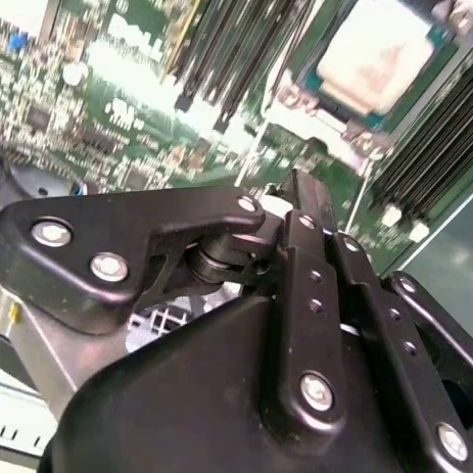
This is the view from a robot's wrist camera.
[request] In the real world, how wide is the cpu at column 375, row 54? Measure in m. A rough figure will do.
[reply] 0.04
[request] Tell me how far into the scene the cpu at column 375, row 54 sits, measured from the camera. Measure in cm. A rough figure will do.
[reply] 19
